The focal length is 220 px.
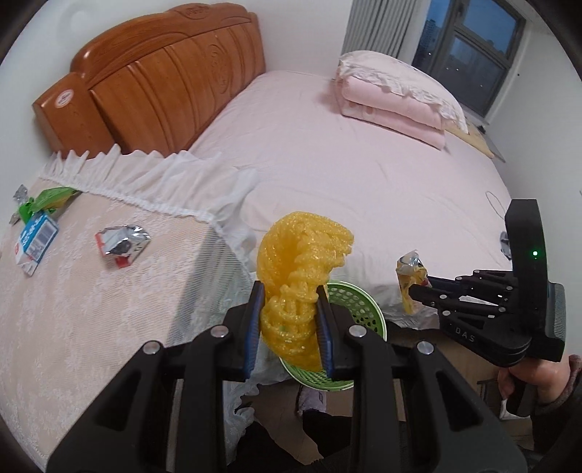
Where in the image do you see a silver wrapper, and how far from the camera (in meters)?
(122,244), 0.193 meters

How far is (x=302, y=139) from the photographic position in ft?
2.815

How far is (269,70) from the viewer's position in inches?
53.54

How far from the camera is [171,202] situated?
25.1cm

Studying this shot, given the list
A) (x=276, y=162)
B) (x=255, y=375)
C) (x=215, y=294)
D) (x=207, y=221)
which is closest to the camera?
(x=207, y=221)

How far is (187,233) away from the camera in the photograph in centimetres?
23.6

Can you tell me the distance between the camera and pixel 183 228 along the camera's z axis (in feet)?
0.783

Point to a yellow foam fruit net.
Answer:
[302, 255]

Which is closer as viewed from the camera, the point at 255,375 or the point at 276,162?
the point at 255,375

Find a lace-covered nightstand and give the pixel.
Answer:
(91, 309)

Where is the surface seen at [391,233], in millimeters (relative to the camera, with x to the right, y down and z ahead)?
(328, -12, 649)

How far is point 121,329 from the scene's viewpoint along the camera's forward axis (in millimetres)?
172

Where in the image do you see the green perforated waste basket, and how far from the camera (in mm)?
[358, 309], 559 mm

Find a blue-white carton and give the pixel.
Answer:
(35,242)

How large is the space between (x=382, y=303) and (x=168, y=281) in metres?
0.593

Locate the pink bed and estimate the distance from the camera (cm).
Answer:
(346, 175), 76.8 cm

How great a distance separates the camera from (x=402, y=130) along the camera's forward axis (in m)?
0.988

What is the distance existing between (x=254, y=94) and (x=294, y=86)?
289 mm

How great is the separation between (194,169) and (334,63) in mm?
1590

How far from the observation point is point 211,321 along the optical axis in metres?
0.267

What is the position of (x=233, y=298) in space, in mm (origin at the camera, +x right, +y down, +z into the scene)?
(-79, 91, 316)

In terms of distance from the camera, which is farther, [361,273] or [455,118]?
[455,118]

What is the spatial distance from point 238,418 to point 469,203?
1.290 m
